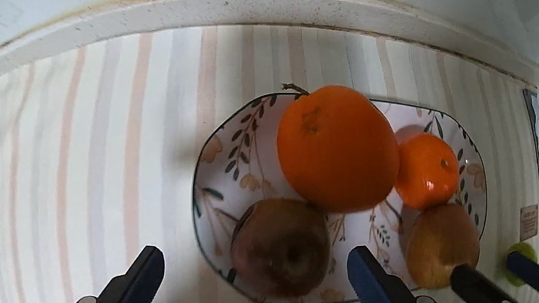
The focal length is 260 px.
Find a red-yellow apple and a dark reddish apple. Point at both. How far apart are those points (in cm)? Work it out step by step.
Red-yellow apple: pixel (443, 245), depth ≈ 14.0 cm
Dark reddish apple: pixel (280, 253), depth ≈ 13.8 cm
Difference across the image ≈ 11.4 cm
Depth difference = 14.0 − 13.8 = 0.2 cm
Straight-line distance = √(difference across the image² + depth difference²) = √(11.4² + 0.2²) = 11.4 cm
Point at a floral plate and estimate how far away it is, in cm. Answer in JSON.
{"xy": [218, 159], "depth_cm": 18.6}
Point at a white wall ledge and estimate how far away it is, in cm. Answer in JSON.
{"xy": [252, 1], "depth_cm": 19.2}
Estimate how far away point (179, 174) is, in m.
0.20
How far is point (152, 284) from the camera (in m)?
0.10
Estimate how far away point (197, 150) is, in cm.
20.7
